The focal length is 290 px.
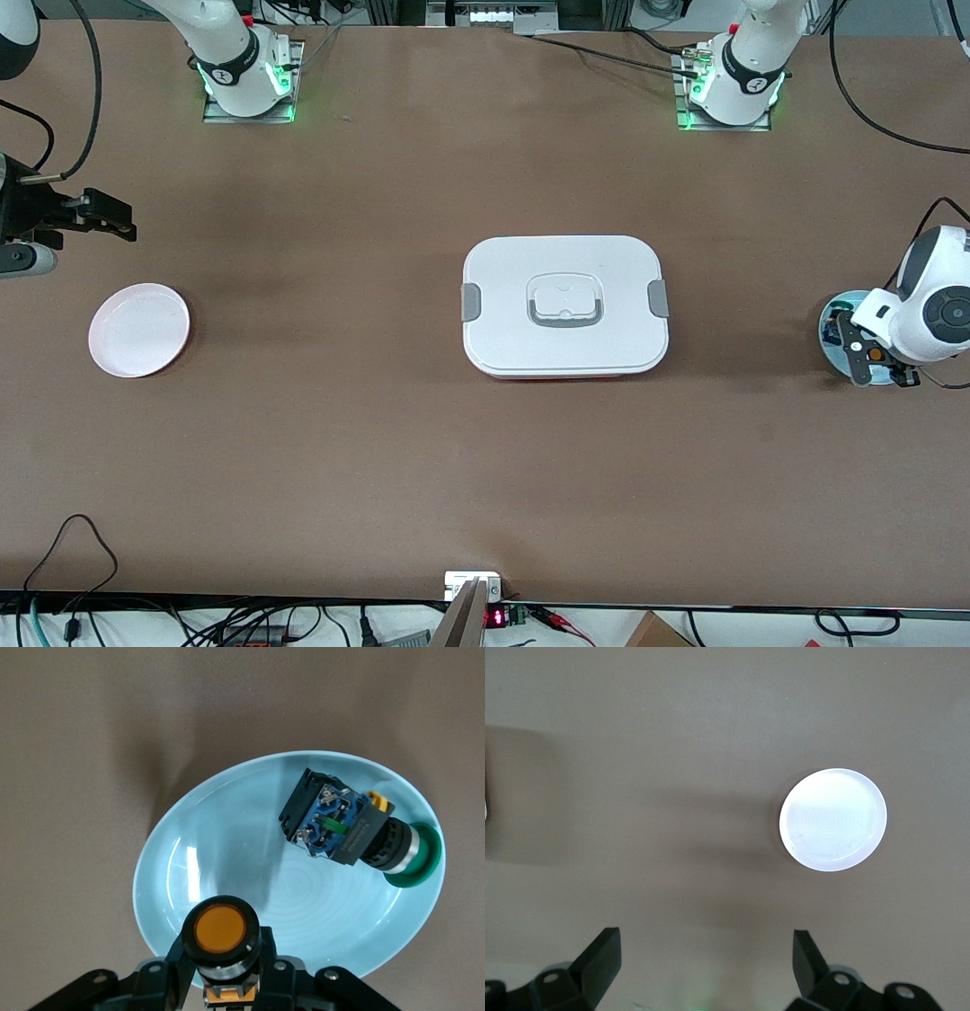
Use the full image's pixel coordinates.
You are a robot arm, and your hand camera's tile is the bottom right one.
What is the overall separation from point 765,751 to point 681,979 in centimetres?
50.7

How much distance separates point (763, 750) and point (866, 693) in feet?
0.616

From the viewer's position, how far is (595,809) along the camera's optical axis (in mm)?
545

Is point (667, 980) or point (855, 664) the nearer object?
point (855, 664)

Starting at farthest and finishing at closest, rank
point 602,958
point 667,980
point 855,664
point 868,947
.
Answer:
point 667,980
point 868,947
point 855,664
point 602,958

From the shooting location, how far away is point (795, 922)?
0.585 meters

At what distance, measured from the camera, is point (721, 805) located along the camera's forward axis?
532mm

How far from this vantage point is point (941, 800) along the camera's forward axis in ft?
1.674

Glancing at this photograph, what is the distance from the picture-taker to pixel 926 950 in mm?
586

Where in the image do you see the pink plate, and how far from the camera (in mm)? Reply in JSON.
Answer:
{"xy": [833, 819], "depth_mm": 523}

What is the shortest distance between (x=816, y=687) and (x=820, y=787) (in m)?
0.164

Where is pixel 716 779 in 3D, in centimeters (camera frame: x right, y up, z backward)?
(-2.1, 8.9, -52.1)

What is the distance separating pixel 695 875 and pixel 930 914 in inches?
18.21

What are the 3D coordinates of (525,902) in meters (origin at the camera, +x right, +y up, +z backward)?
(-0.424, -0.150, -0.604)

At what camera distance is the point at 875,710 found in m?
0.479

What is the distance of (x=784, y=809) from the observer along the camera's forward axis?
1.703ft

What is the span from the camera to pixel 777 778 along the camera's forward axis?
515mm

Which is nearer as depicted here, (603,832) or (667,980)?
(603,832)
